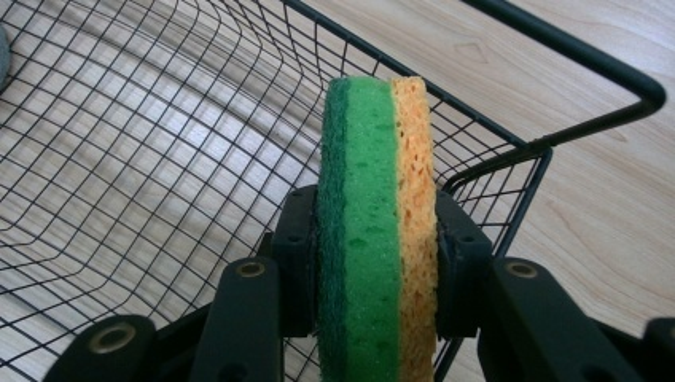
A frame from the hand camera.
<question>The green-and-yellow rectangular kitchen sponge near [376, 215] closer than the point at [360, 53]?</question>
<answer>Yes.</answer>
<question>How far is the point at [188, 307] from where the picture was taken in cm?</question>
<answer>16.6 centimeters.</answer>
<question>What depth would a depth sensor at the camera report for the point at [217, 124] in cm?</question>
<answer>18.4 centimeters.</answer>
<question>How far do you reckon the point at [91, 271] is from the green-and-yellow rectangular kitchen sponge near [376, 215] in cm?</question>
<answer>16.3 centimeters.</answer>
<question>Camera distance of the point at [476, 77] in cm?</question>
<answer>19.9 centimeters.</answer>
